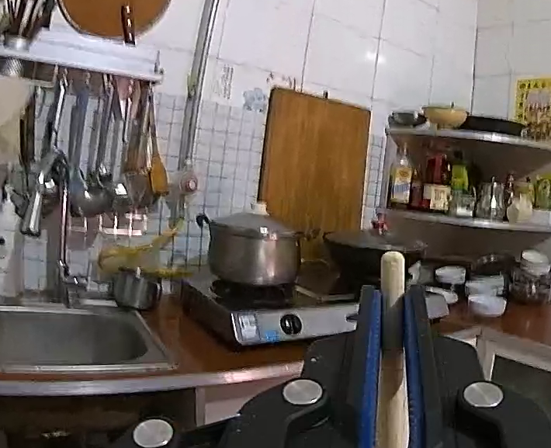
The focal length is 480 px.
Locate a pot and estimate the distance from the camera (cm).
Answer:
[251,255], 118.4 cm

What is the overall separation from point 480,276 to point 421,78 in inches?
34.80

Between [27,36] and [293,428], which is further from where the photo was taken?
[27,36]

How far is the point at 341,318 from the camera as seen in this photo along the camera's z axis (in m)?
1.180

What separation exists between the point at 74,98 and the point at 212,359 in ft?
2.554

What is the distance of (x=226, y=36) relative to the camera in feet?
4.814

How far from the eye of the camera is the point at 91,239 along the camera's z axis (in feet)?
4.275

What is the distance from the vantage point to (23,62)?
1.101 metres

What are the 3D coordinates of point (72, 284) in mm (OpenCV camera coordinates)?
(-569, 171, 1240)

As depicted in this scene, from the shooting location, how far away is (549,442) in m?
0.060

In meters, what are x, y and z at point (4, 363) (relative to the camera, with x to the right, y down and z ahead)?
(-0.535, 0.269, 0.788)

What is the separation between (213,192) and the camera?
1.517 meters

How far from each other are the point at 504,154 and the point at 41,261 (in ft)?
5.690

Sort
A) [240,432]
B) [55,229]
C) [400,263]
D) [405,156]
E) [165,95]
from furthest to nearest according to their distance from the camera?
1. [405,156]
2. [165,95]
3. [55,229]
4. [400,263]
5. [240,432]

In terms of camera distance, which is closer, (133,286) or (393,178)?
(133,286)

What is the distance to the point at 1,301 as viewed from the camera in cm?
110.6

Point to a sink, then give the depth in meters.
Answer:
[46, 332], 0.996 meters

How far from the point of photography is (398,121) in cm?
182.0

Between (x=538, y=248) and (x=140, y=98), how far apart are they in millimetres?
1614
